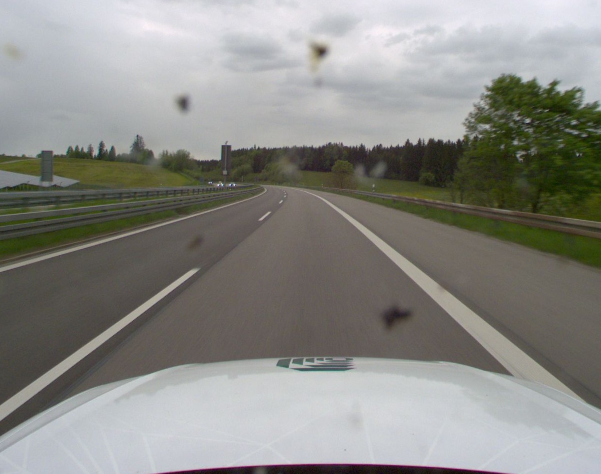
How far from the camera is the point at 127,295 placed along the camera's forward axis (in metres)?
6.74

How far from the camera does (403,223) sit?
16.9m

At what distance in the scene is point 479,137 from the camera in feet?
91.4

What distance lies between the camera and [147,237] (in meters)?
14.3

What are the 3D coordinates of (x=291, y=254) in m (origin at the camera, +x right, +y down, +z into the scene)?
(-0.19, 0.33, 10.14)

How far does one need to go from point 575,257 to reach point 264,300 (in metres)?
6.29

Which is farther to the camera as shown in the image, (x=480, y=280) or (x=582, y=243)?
(x=582, y=243)

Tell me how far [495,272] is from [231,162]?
4416 centimetres

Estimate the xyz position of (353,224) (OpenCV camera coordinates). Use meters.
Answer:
(1.91, -0.49, 16.84)

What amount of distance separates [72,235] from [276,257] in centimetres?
660

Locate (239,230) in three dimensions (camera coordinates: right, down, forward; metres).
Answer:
(-1.98, -0.23, 15.33)

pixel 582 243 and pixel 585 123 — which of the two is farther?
pixel 585 123

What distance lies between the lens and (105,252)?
11283mm

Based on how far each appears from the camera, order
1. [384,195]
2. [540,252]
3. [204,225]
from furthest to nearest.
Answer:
[384,195]
[204,225]
[540,252]

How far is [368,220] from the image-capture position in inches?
734

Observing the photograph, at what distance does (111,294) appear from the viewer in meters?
6.84

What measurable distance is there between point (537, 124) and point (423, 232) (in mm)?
17546

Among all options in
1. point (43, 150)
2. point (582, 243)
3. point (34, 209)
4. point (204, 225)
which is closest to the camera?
point (582, 243)

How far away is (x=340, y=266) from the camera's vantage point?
8.51 m

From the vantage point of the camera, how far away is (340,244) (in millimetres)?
11503

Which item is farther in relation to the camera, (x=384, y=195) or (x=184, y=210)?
(x=384, y=195)

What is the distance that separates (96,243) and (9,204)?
4.40 metres

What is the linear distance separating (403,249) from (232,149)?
1633 inches
